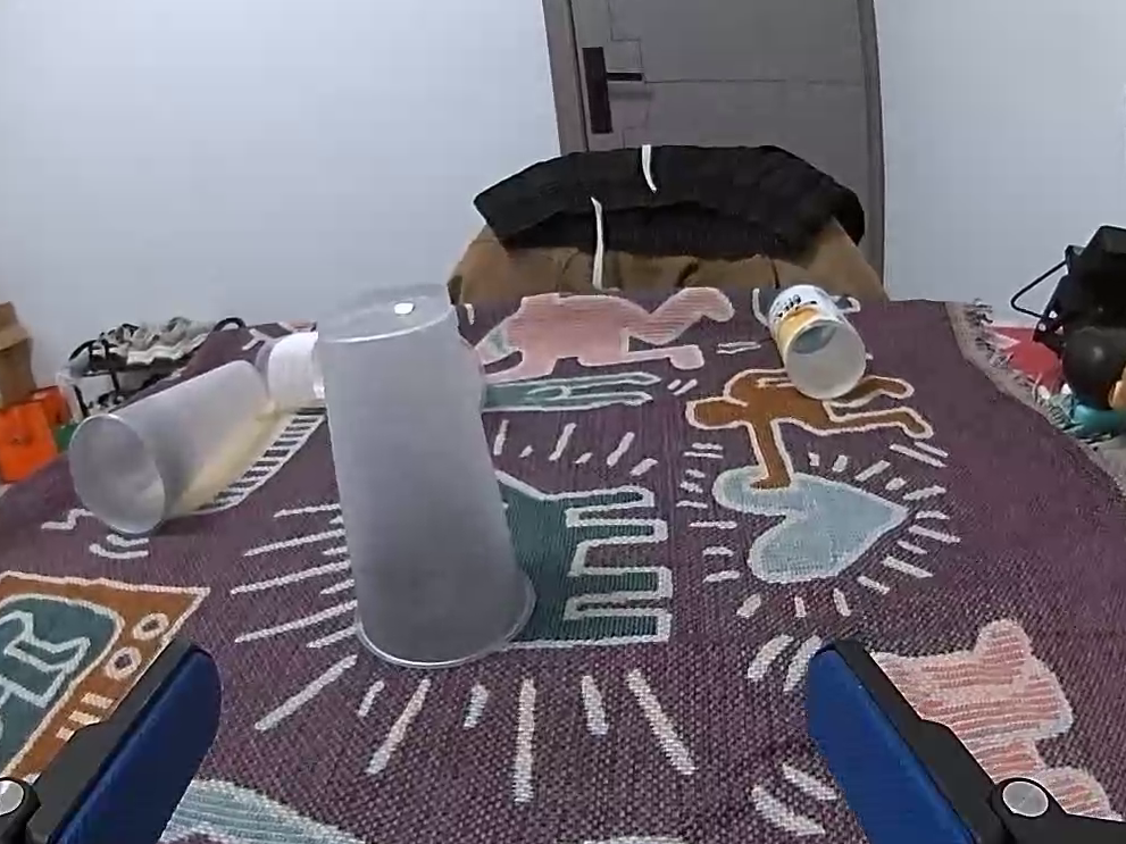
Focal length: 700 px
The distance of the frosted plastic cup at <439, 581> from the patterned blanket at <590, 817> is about 11.3 cm.
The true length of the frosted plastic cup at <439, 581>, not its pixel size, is 15.9 cm.
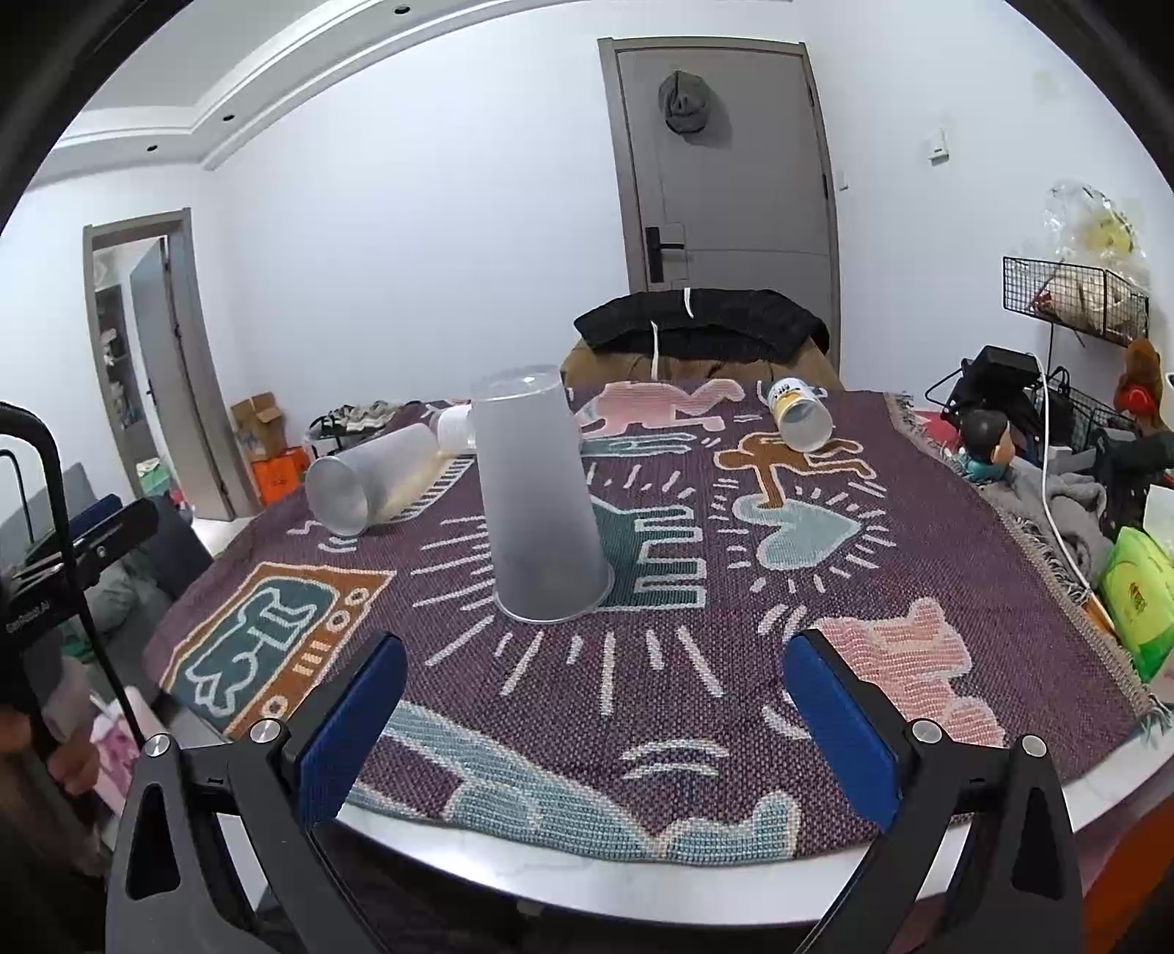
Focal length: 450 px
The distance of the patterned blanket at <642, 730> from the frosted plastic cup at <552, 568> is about 11.1 cm.
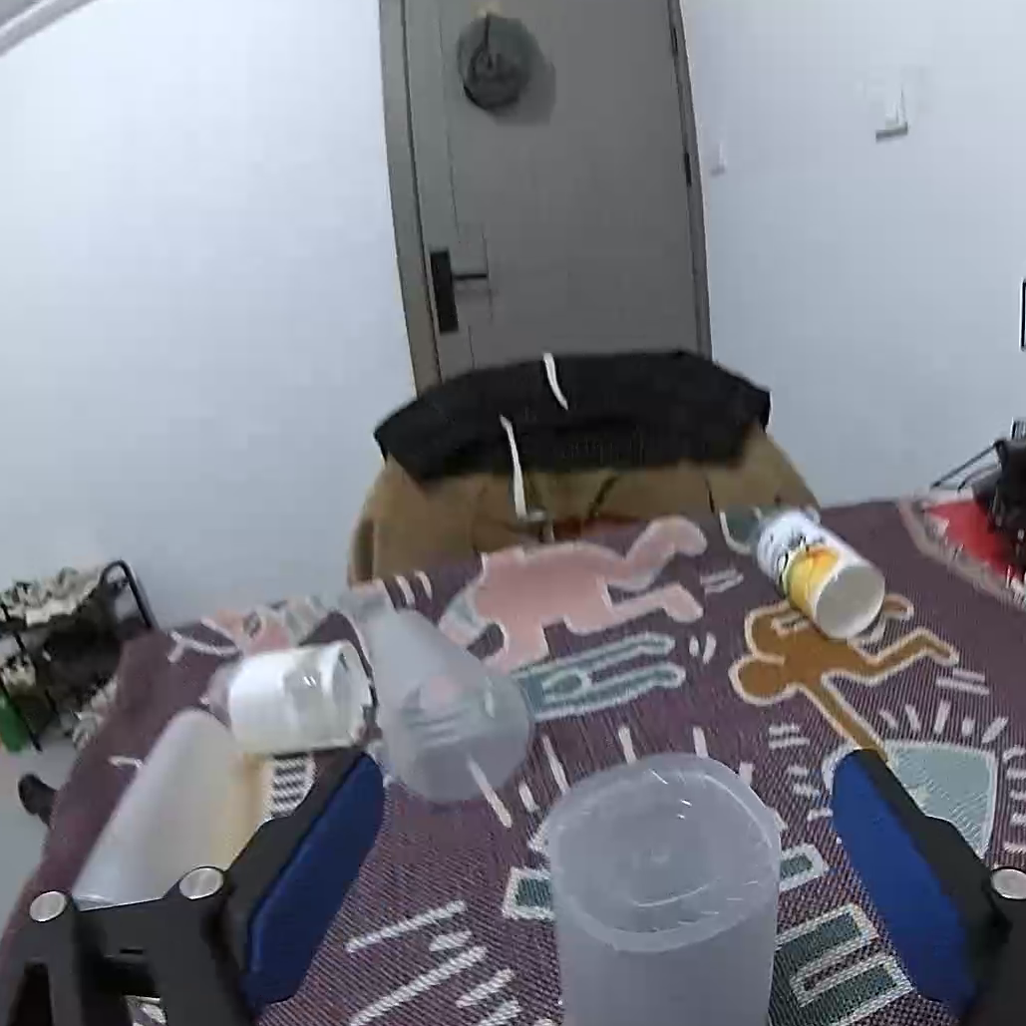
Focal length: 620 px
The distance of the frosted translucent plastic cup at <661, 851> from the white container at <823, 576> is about 33.3 cm.
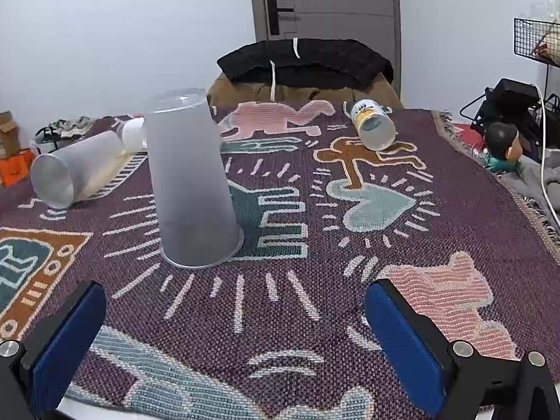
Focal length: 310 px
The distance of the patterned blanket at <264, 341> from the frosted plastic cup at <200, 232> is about 10.9 cm.
